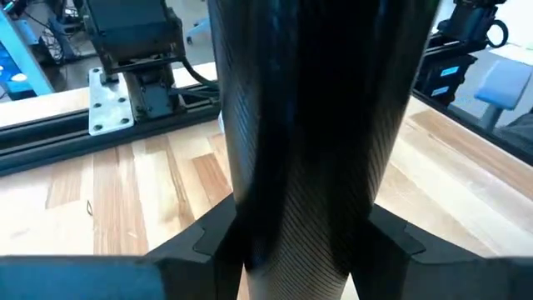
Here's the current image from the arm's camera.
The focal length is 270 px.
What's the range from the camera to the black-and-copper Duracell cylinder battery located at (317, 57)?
4.5 cm
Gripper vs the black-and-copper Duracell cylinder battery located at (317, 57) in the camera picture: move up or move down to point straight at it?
up
